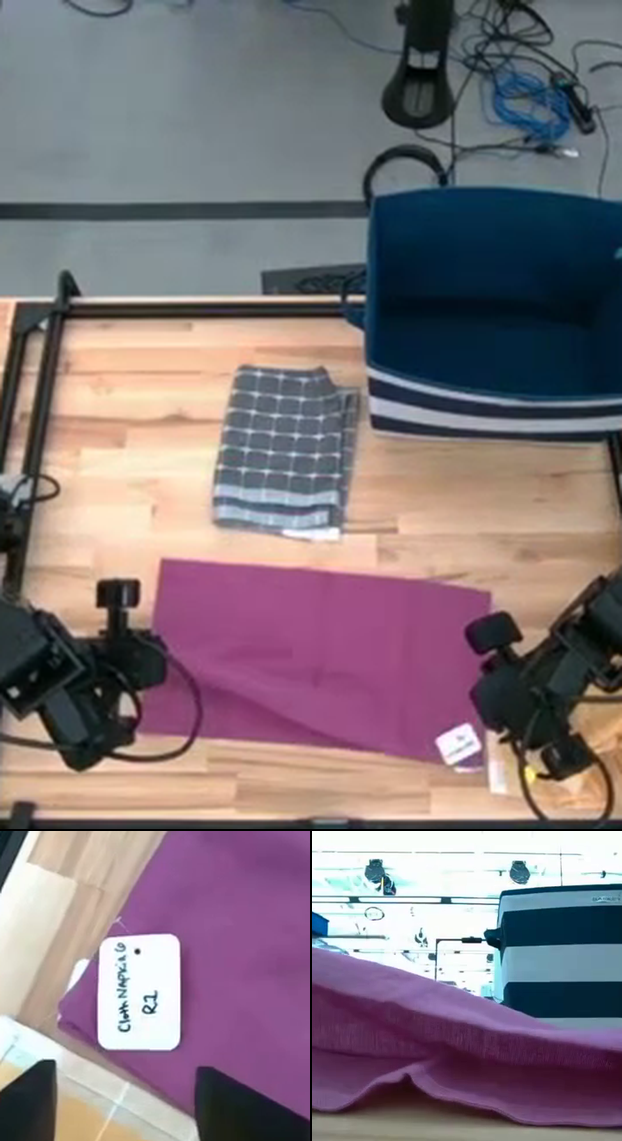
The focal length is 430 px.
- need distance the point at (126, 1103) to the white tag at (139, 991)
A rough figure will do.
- 5cm.
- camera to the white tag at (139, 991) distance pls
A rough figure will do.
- 19cm.
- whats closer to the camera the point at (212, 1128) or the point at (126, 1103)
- The point at (212, 1128).
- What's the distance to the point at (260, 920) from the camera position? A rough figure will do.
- 19cm.
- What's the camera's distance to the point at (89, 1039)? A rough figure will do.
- 19cm.
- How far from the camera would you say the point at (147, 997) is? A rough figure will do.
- 19cm.
